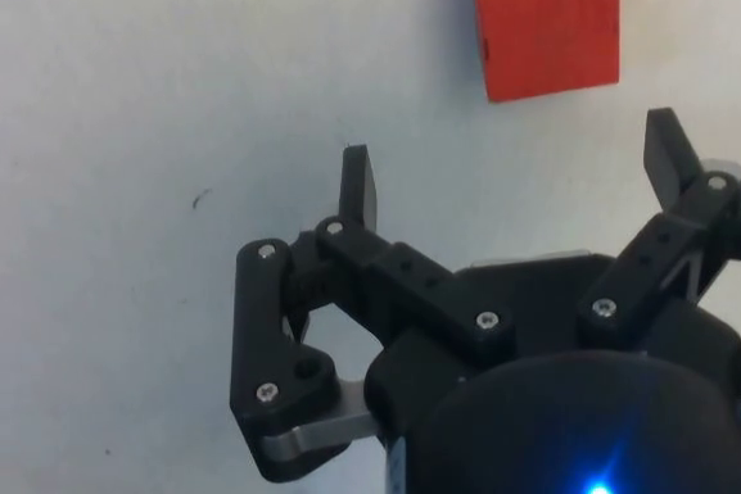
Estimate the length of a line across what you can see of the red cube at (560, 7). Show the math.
True size ≈ 4.8 cm
Edges: (478, 18), (620, 0)
Size in pixels = √((620 − 478)² + (18 − 0)²) = 143 px
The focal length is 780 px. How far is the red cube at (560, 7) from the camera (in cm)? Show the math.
Distance from the camera = focal length × true size / size in pixels = 780 × 4.8 / 143 = 26.2 cm
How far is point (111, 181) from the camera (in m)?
0.377
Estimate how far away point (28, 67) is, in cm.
34.1
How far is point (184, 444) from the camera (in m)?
0.498
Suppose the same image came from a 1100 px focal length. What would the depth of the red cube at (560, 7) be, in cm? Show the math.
Distance from the camera = focal length × true size / size in pixels = 1100 × 4.8 / 143 = 36.9 cm
